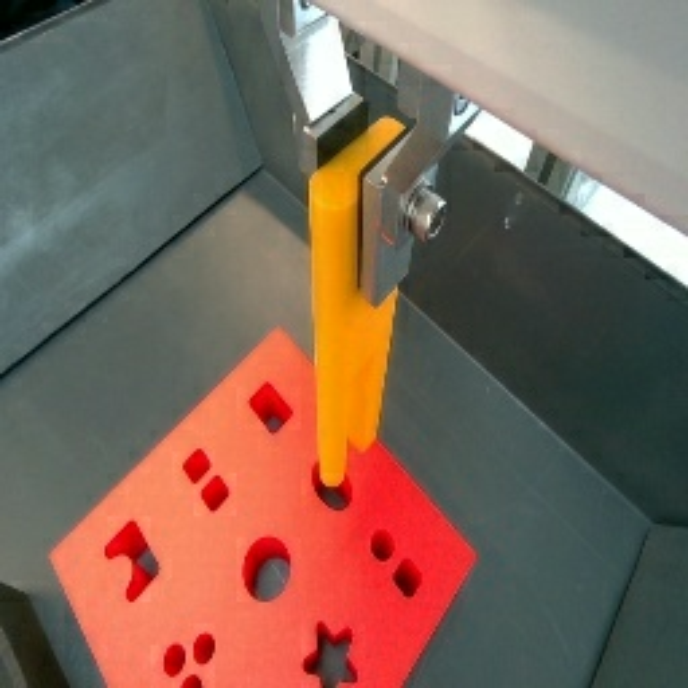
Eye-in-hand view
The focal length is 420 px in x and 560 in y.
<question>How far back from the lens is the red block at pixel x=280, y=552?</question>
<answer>About 343 mm.</answer>
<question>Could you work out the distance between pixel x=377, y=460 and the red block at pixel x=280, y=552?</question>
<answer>97 mm</answer>
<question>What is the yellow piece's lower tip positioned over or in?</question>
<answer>Its lower tip is at one of the round holes in the red board.</answer>
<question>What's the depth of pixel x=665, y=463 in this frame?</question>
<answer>Close to 355 mm.</answer>
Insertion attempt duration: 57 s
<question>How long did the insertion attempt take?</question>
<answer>The insertion attempt took 57 s.</answer>
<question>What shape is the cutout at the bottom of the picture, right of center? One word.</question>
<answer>Star</answer>
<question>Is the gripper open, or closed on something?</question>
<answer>It's closed on the yellow piece.</answer>
